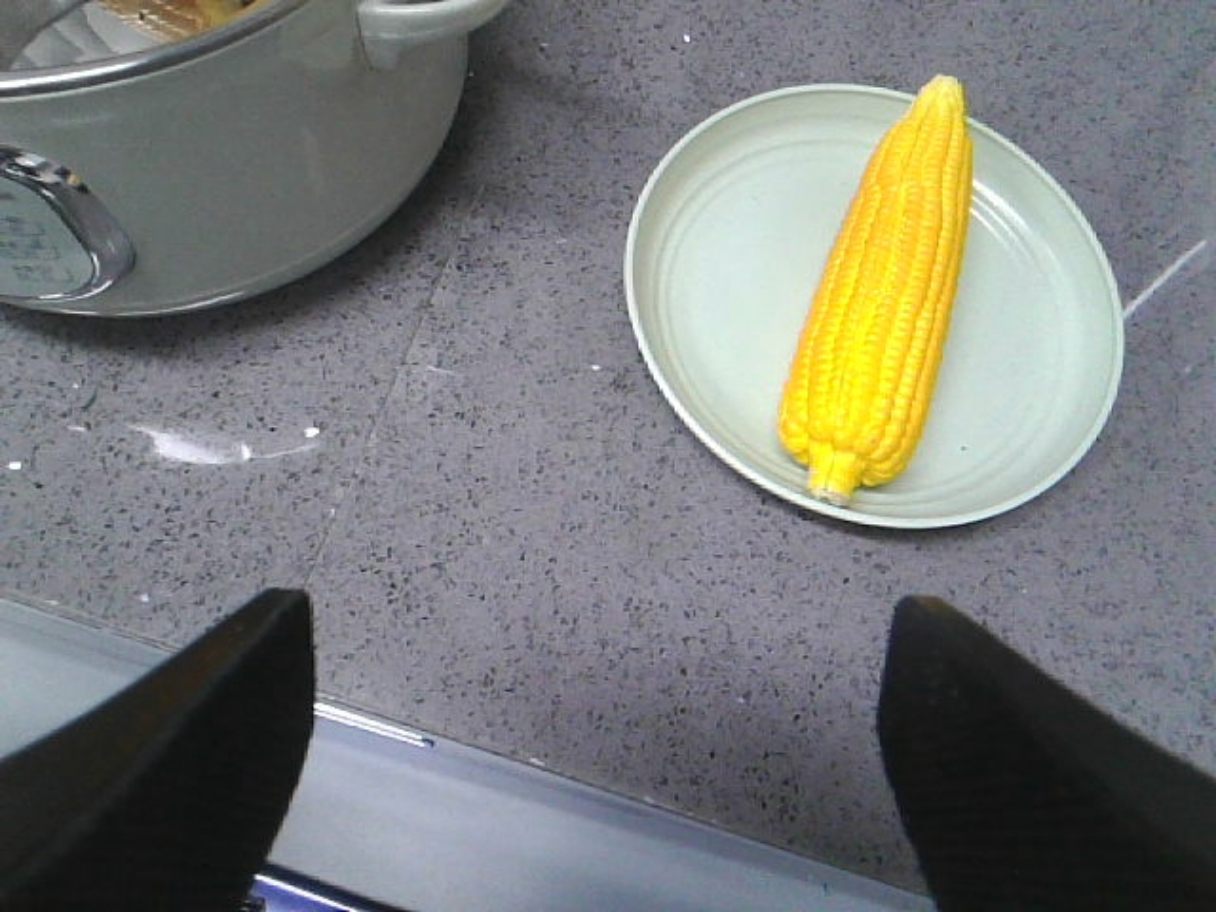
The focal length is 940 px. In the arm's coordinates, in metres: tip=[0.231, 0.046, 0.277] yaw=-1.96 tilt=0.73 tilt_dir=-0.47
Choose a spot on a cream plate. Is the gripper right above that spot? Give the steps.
Cream plate: at (741, 209)
Where the gripper would land: (550, 736)
Gap right in the picture ≈ 0.074 m
Gap up in the picture ≈ 0.212 m
Picture right, in the arm's axes = (cos(yaw), sin(yaw)) = (cos(-1.96), sin(-1.96)) = (-0.379, -0.925)
Picture up, in the arm's axes = (-sin(yaw), cos(yaw)) = (0.925, -0.379)
Move = gap right × picture right + gap up × picture up = 0.074 × (-0.379, -0.925) + 0.212 × (0.925, -0.379) = (0.168, -0.149) m
Target = tip + move = (0.231, 0.046) + (0.168, -0.149) = (0.399, -0.103) m
Length of the move = √(0.168² + (-0.149)²) = 0.225 m
Lined up (within 0.02 m)? 0.225 ≥ 0.02, so no
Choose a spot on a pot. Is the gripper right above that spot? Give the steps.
Pot: at (200, 170)
Where the gripper would land: (550, 736)
Gap right in the picture ≈ -0.110 m
Gap up in the picture ≈ 0.154 m
Picture right, in the arm's axes = (cos(yaw), sin(yaw)) = (cos(-1.96), sin(-1.96)) = (-0.379, -0.925)
Picture up, in the arm's axes = (-sin(yaw), cos(yaw)) = (0.925, -0.379)
Move = gap right × picture right + gap up × picture up = -0.110 × (-0.379, -0.925) + 0.154 × (0.925, -0.379) = (0.184, 0.043) m
Target = tip + move = (0.231, 0.046) + (0.184, 0.043) = (0.415, 0.089) m
Length of the move = √(0.184² + 0.043²) = 0.189 m
Lined up (within 0.02 m)? 0.189 ≥ 0.02, so no
